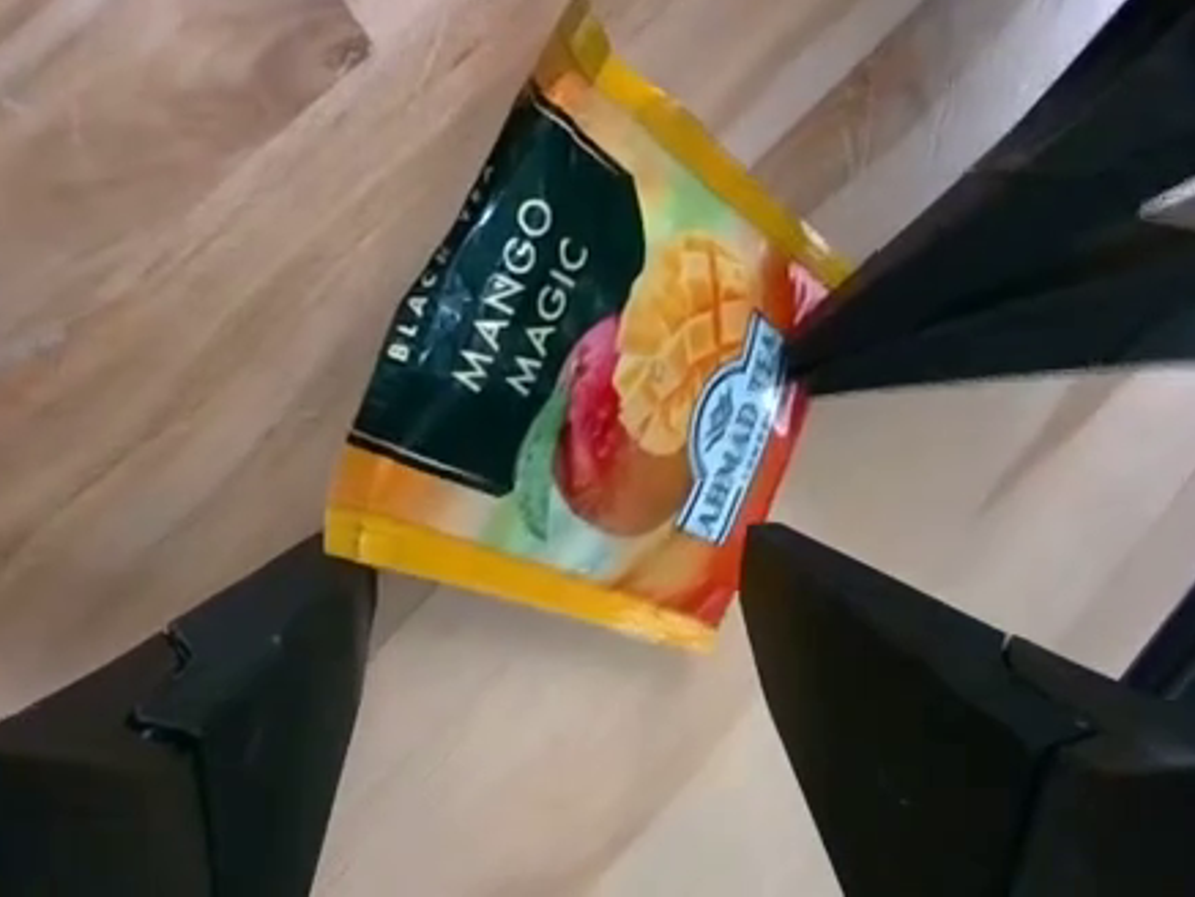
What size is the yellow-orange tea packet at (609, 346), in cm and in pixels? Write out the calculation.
True size ≈ 6.1 cm
Edges: (501, 597), (703, 130)
Size in the image = sqrt((703 - 501)^2 + (597 - 130)^2) = 509 px
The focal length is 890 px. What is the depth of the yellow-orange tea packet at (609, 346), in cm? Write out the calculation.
Distance = focal length * true size / size in the image = 890 * 6.1 / 509 = 10.7 cm
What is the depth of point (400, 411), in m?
0.095
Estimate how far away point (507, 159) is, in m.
0.092
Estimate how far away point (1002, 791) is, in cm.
6.2
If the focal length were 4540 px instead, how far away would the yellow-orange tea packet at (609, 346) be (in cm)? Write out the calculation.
Distance = focal length * true size / size in the image = 4540 * 6.1 / 509 = 54.4 cm
